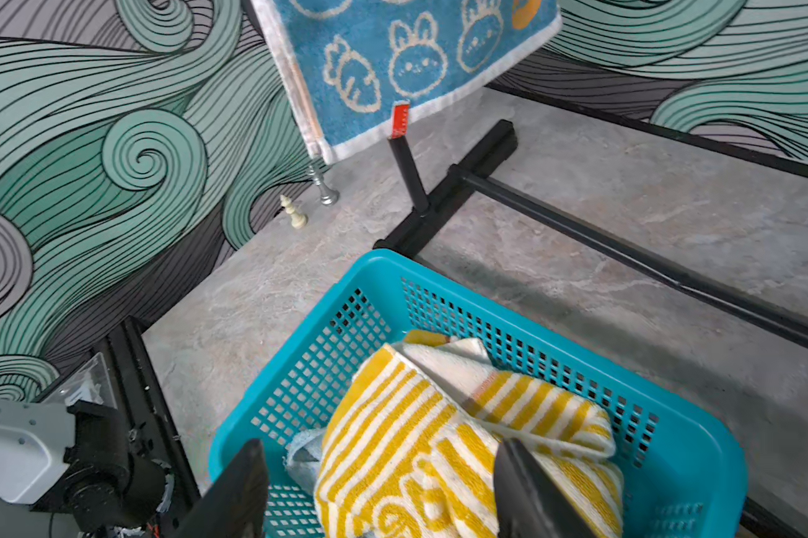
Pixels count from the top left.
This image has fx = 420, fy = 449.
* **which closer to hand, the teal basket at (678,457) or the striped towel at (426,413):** striped towel
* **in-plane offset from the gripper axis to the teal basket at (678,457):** right: 21.6 cm, then down: 18.4 cm
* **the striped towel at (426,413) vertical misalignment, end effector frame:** down: 18.3 cm
